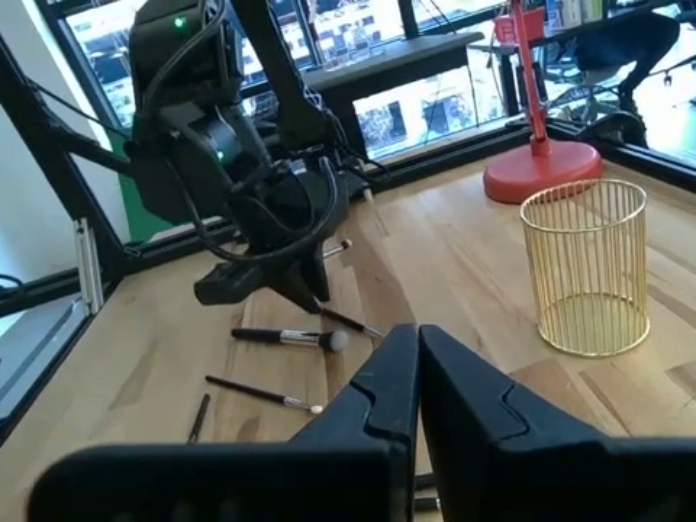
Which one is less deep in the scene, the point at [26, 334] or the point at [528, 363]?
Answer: The point at [528, 363]
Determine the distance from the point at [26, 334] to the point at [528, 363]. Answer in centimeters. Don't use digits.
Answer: Sixty-six centimetres
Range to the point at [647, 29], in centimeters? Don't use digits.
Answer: Two hundred seventy-six centimetres
